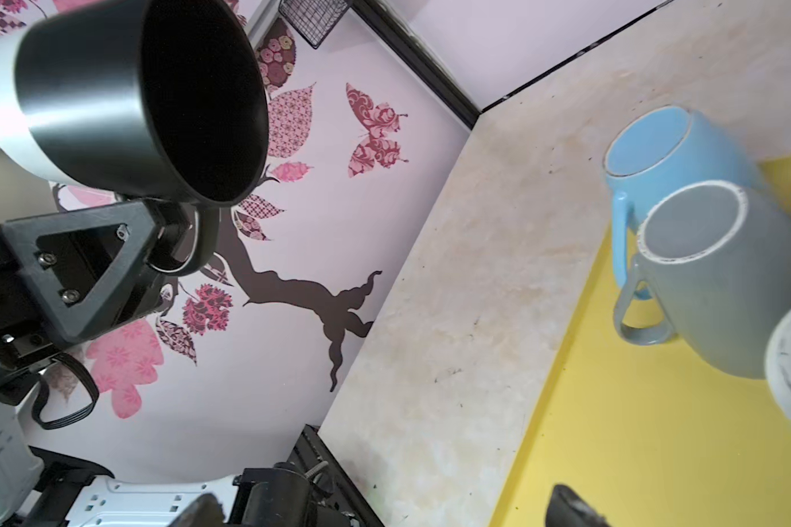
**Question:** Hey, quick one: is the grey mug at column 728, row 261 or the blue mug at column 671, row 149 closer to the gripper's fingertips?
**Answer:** The grey mug

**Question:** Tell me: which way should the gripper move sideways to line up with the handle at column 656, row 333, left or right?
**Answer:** Right

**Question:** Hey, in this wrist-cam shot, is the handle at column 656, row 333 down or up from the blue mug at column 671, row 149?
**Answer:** Down

